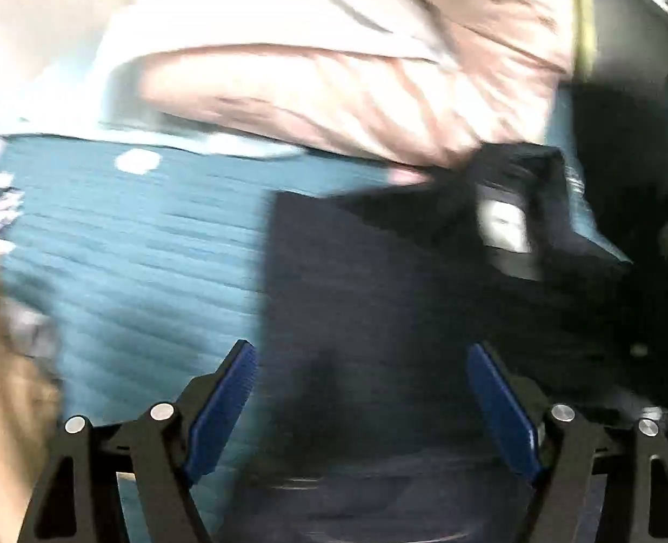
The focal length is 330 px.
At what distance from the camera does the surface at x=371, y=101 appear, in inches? about 10.9 in
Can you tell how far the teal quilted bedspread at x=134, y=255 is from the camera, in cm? about 27.0 cm
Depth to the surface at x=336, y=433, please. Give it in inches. about 7.8 in
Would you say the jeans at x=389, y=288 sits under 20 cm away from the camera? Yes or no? no
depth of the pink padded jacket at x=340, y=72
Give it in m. about 0.264 m
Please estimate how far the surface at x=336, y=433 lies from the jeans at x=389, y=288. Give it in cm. about 12.0 cm
